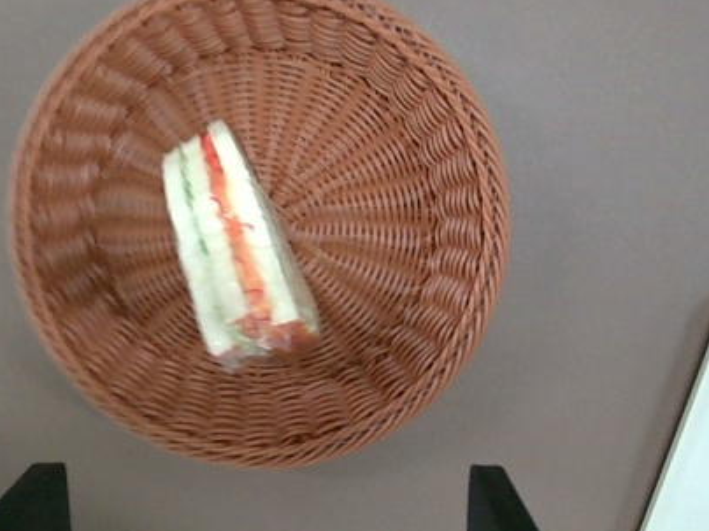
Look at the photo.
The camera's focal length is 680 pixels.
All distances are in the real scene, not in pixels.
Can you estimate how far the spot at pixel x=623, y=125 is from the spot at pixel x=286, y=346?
0.275 m.

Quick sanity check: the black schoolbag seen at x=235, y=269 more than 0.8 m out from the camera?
Black schoolbag not found.

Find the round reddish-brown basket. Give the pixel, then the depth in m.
x=416, y=179, 0.438 m

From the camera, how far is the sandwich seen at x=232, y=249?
0.349 m.

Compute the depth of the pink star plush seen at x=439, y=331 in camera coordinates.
Not in this picture.

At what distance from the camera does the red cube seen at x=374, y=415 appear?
Red cube not visible.

